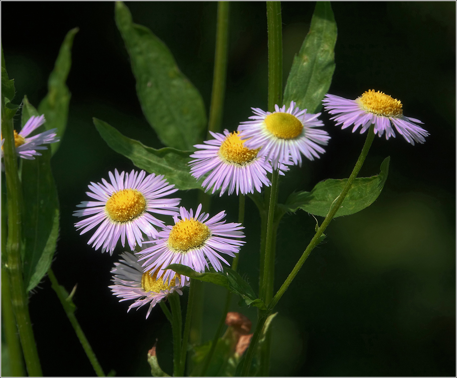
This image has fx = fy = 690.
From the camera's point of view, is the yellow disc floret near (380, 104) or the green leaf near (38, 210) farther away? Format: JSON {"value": "green leaf"}
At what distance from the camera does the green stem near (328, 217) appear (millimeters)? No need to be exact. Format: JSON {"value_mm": 133}
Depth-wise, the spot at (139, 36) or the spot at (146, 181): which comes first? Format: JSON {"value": "spot at (146, 181)"}
